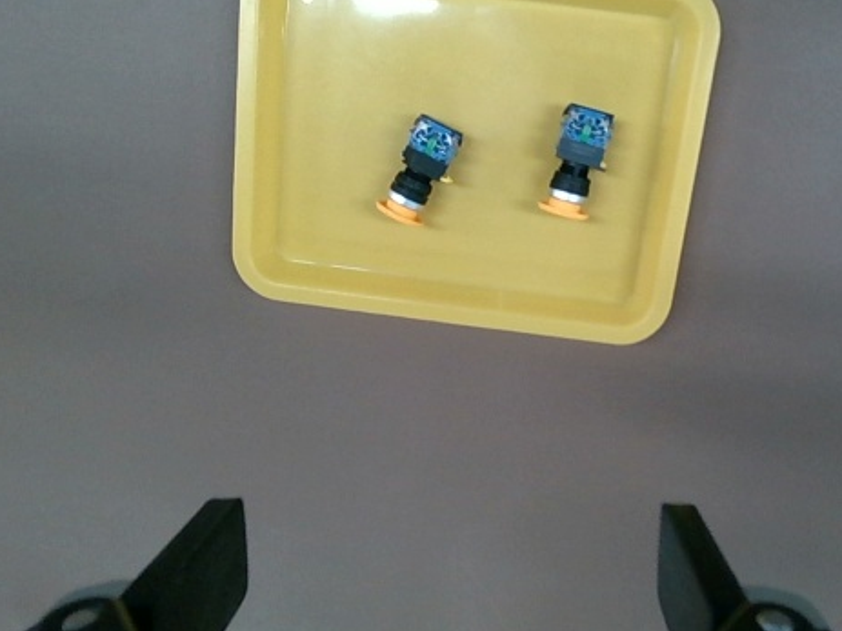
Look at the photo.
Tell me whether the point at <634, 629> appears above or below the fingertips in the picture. The point at <634, 629> appears below the fingertips in the picture.
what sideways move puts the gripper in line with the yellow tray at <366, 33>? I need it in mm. Roughly 89 millimeters left.
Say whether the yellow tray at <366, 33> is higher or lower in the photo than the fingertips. In the photo, the yellow tray at <366, 33> appears higher than the fingertips.
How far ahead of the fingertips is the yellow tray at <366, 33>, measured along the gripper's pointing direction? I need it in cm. That'd be 38.1 centimeters.
